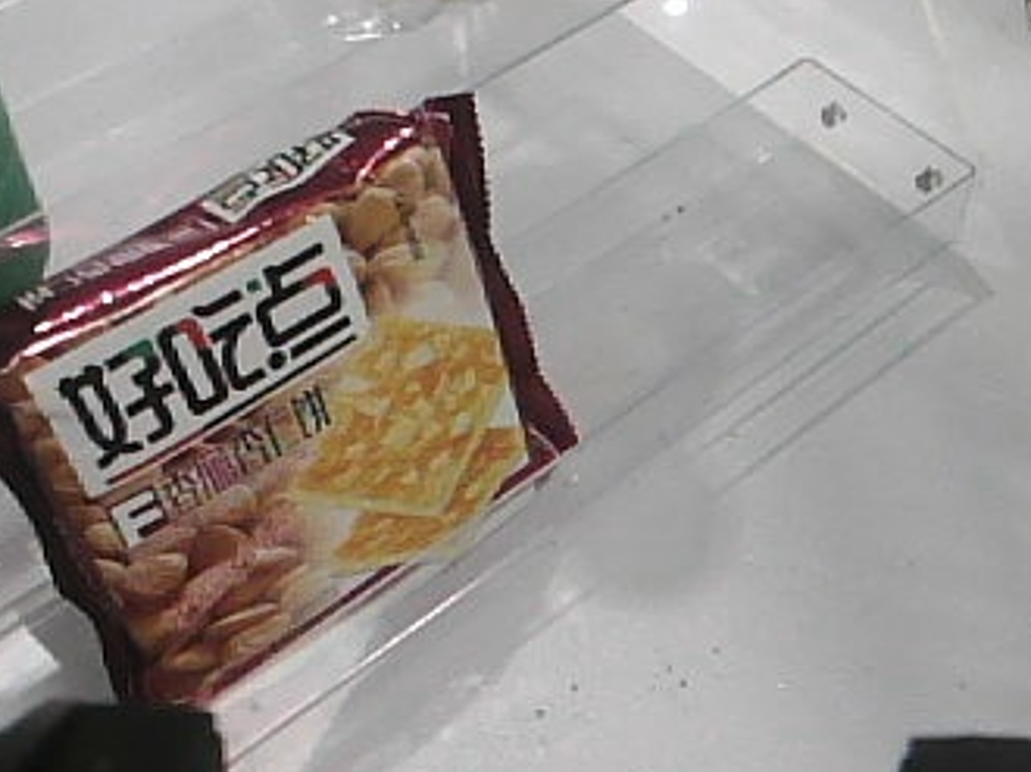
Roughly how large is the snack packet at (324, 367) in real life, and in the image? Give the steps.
Physical span ≈ 13.4 cm
Endpoints: (42, 542), (497, 261)
Span in the image = sqrt((497 - 42)^2 + (542 - 261)^2) = 535 px
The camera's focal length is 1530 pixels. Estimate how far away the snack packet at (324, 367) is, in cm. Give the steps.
Depth = focal length * physical span / span in the image = 1530 * 13.4 / 535 = 38.3 cm
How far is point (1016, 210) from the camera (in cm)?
53.8
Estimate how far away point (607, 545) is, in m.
0.453
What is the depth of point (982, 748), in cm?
11.0
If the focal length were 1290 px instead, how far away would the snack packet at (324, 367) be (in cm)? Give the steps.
Depth = focal length * physical span / span in the image = 1290 * 13.4 / 535 = 32.3 cm
